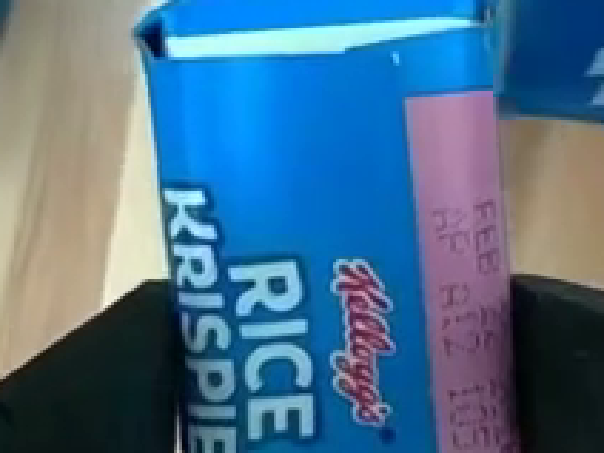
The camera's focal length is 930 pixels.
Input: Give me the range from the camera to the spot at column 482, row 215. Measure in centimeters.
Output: 9.7 cm.
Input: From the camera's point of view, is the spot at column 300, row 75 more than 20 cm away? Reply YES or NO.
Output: NO.
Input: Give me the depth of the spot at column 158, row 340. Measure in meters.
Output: 0.091 m.
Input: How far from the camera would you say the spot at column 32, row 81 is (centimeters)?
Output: 29.5 cm.
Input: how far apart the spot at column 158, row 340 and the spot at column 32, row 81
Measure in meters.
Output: 0.225 m.
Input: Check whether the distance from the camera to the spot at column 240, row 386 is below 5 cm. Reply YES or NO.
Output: NO.
